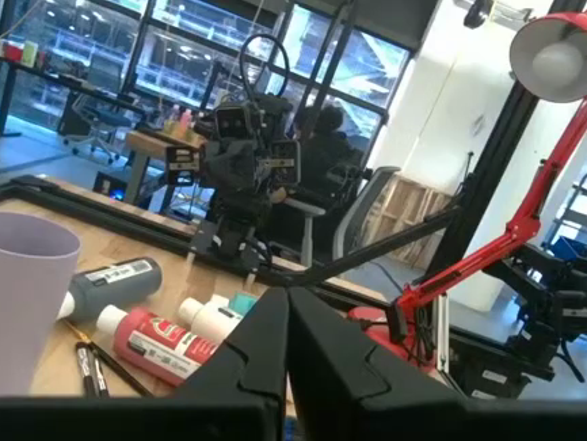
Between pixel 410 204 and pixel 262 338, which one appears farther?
pixel 410 204

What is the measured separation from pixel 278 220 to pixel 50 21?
136.77 inches

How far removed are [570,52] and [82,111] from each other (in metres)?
4.33

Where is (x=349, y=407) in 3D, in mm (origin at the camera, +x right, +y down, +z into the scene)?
(8, 27, 64)

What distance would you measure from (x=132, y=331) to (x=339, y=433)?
14.34 inches

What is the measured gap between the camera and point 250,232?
0.75m

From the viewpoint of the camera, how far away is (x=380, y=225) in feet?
15.75

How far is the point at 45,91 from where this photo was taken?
4043 millimetres

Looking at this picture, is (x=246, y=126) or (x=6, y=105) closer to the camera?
(x=246, y=126)

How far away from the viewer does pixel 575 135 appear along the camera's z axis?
2.252ft

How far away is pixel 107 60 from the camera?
4.09 m

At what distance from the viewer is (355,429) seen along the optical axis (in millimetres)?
62

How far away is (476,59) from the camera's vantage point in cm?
449.2

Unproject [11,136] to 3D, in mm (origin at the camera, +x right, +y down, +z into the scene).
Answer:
(-2713, -811, 3980)

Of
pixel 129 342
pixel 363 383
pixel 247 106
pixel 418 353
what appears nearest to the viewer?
pixel 363 383

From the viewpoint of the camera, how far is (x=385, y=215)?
4.76 m

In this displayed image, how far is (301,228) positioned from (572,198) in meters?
3.80

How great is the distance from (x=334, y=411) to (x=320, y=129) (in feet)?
6.86

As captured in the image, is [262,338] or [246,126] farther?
[246,126]

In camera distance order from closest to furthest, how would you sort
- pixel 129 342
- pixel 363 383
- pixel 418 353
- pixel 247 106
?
pixel 363 383 < pixel 129 342 < pixel 247 106 < pixel 418 353

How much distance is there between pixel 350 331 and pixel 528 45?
2.243 ft

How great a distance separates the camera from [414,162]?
4.65 meters

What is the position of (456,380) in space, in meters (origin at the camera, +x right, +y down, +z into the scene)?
(0.295, 0.293, 0.826)
